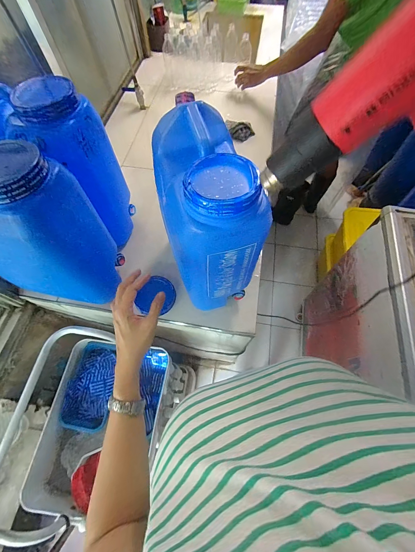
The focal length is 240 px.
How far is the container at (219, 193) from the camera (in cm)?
52.9
